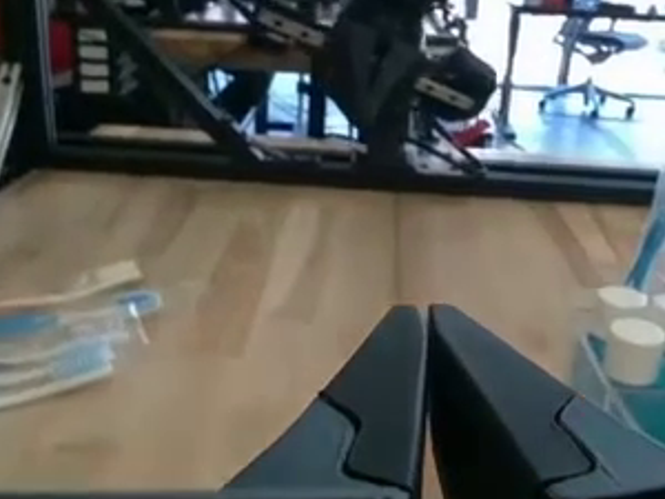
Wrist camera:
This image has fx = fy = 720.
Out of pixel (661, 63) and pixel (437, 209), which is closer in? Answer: pixel (437, 209)
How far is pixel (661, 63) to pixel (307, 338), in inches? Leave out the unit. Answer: 171.8
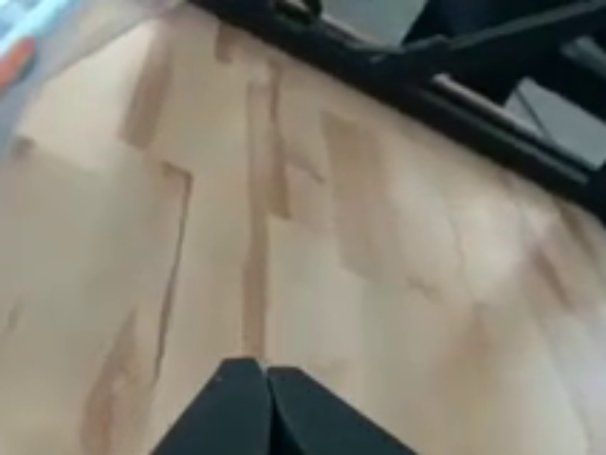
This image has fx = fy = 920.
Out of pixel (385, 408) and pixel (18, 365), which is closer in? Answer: pixel (18, 365)
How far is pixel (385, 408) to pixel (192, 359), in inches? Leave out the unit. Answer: 3.1
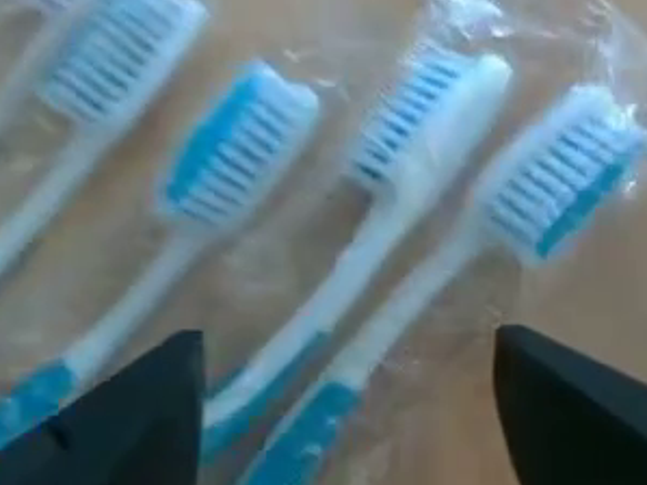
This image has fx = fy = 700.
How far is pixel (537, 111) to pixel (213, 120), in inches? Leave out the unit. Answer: 2.2
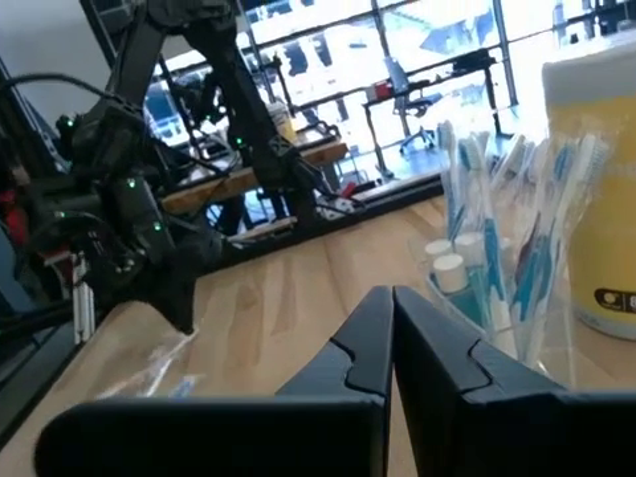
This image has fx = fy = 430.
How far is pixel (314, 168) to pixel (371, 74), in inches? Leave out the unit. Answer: 159.0
